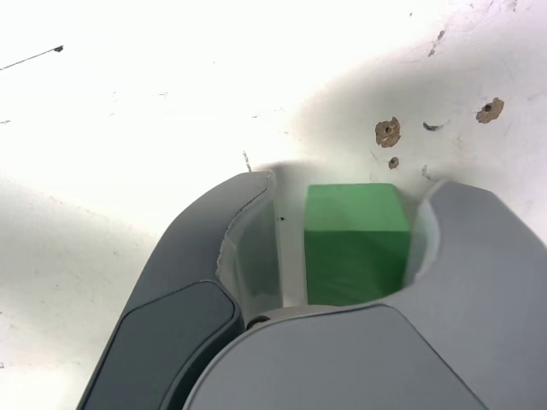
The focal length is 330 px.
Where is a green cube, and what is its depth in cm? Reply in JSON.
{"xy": [355, 243], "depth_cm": 12.4}
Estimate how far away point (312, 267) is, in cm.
13.1
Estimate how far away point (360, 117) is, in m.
0.141
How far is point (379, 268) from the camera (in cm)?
12.7
